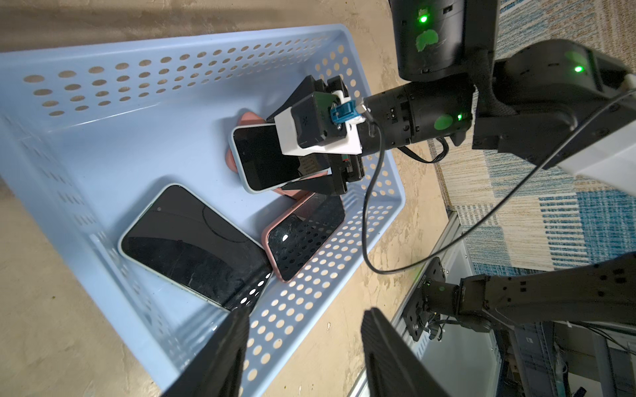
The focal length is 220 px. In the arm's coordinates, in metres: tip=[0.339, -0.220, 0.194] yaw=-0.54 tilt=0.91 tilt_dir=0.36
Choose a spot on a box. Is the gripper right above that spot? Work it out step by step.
Box: at (102, 86)
Going straight down, the gripper lands at: (206, 274)
Offset right in the image ~ -0.090 m
Offset up in the image ~ 0.133 m
Image right, in the arm's axes = (cos(yaw), sin(yaw)) = (cos(-0.54), sin(-0.54)) = (0.858, -0.514)
Image up, in the arm's axes = (-sin(yaw), cos(yaw)) = (0.514, 0.858)
Move = offset right * image right + offset up * image up = -0.090 * (0.858, -0.514) + 0.133 * (0.514, 0.858) = (-0.009, 0.160) m
Target = tip + move = (0.339, -0.220) + (-0.009, 0.160) = (0.330, -0.060) m
Distance to move = sqrt((-0.009)**2 + 0.160**2) = 0.160 m
Lined up (within 0.02 m)? 0.160 >= 0.02, so no
